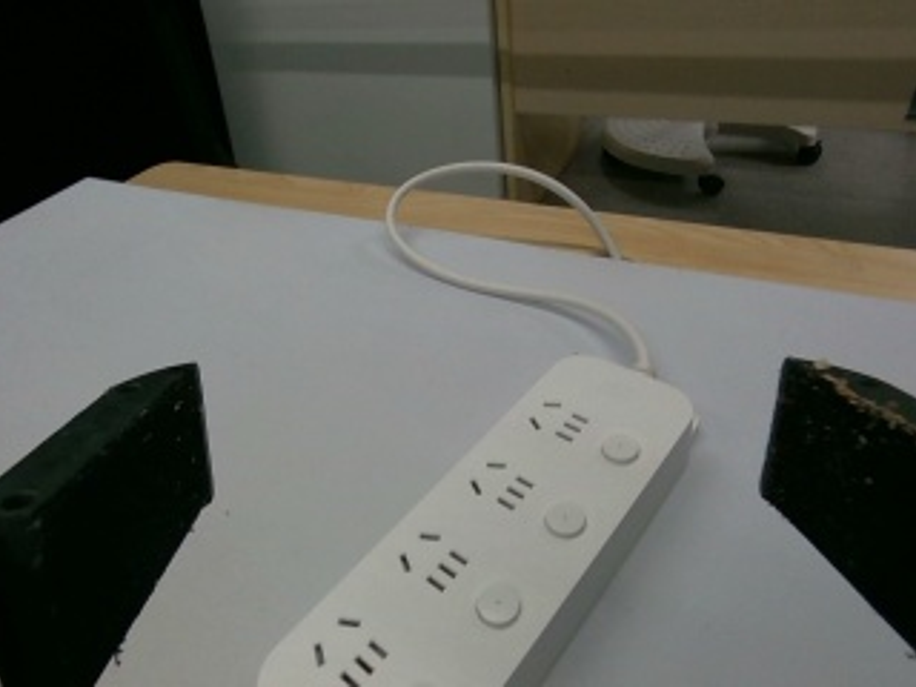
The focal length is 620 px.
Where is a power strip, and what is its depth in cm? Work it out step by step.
Position in the image: (456, 611)
Edge pixels: (426, 495), (568, 636)
Span in pixels = √((568 − 426)² + (636 − 495)²) = 200 px
Physical span ≈ 7.1 cm
Distance from the camera = focal length × physical span ÷ span in pixels = 620 × 7.1 ÷ 200 = 22.0 cm
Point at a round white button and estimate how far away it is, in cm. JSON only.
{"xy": [619, 447], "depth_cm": 25.0}
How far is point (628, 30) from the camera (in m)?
1.231
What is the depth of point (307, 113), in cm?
150.4
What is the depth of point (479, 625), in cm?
20.2
